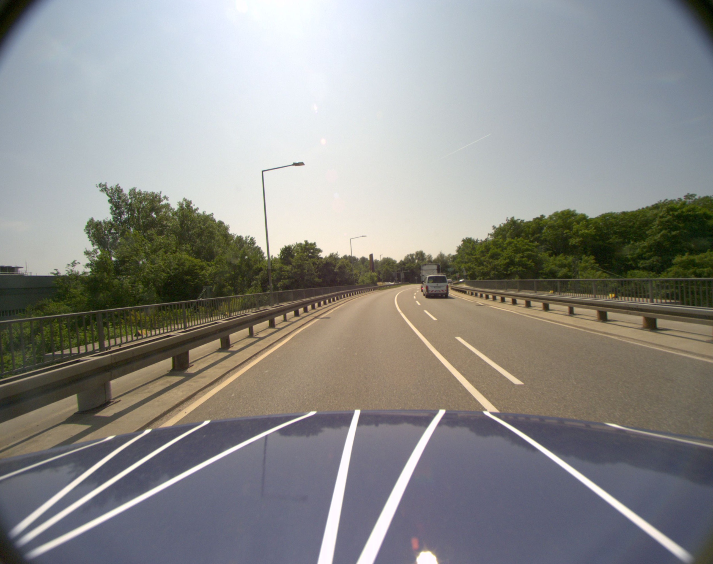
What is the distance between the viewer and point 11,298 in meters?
64.1

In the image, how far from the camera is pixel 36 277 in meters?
68.9

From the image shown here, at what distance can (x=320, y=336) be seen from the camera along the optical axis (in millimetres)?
7818

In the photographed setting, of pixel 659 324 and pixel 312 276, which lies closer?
pixel 659 324

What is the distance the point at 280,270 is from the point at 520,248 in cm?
4899

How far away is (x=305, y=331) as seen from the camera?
8610 millimetres

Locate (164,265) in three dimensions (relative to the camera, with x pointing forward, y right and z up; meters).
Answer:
(34.87, -26.97, 2.67)

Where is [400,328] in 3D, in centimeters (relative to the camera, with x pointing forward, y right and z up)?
(865, 146, -151)

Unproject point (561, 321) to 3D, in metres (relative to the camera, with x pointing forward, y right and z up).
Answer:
(8.49, 6.89, -1.25)

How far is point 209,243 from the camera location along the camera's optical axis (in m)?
57.6

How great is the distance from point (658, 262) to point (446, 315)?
217 feet

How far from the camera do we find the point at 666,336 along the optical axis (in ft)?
19.5

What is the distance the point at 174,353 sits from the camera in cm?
388

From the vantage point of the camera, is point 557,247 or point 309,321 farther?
point 557,247

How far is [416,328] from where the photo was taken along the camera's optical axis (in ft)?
28.2

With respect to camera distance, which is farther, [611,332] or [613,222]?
[613,222]

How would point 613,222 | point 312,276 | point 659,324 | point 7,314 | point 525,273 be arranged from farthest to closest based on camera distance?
point 7,314 → point 613,222 → point 525,273 → point 312,276 → point 659,324

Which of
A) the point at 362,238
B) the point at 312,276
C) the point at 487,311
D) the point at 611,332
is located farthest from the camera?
the point at 362,238

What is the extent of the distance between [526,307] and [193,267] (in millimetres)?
47881

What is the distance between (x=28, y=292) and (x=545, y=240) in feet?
442

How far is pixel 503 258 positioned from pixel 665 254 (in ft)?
102

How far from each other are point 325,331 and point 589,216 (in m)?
77.2

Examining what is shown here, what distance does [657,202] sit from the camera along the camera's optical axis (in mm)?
60440
